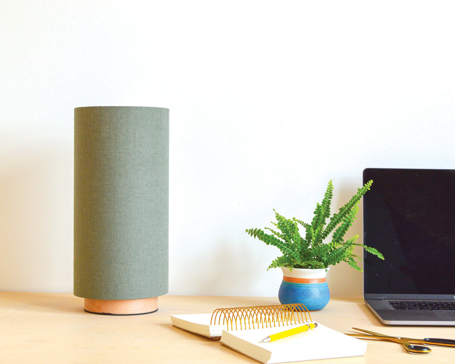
The true width of the table lamp near (121, 208) is 0.16 m.
The true length of the blue glazed pot near (305, 288), not its pixel size, is 0.09 m.
The overall length of the table lamp near (121, 208) works out to 0.35 m.
A gripper closing on the gold spiral binding near (260, 316) needs an opening of about 0.03 m.
For the yellow pen near (289, 332) versus the potted fern near (313, 249), closer to the camera is the yellow pen.
